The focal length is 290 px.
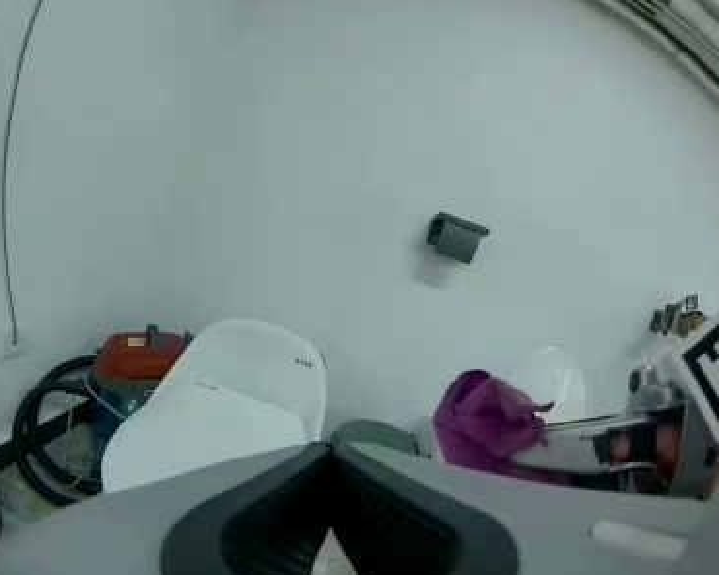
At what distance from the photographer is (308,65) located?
0.991 m

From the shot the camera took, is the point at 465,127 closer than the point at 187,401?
No

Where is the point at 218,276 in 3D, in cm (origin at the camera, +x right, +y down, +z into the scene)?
(-55.5, -4.6, 107.9)

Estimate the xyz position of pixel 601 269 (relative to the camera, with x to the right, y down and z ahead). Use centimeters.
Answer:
(98.5, -8.3, 102.9)

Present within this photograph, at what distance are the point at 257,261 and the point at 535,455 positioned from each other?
1053 millimetres

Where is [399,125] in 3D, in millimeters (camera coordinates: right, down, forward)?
(153, -594, 1006)

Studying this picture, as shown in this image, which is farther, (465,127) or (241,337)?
(465,127)

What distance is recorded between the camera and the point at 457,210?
1.029 metres

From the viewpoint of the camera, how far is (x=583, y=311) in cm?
104.8

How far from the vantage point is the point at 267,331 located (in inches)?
30.18

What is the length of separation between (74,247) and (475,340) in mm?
1391

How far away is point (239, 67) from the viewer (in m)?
0.994

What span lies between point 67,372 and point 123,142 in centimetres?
77.7

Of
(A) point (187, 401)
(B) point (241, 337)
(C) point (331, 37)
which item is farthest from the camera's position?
(C) point (331, 37)

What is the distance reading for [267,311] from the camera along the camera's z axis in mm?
1086

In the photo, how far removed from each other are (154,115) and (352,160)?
0.727 metres

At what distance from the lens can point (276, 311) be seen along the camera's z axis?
1085 millimetres

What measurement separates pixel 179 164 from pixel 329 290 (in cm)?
82.0

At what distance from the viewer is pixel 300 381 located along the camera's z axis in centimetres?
74.1

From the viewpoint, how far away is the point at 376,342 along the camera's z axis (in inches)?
42.71

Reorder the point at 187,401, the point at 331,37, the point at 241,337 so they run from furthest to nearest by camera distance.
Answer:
the point at 331,37 → the point at 241,337 → the point at 187,401

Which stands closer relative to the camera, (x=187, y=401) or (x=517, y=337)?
(x=187, y=401)

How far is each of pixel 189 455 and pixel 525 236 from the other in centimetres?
121.7
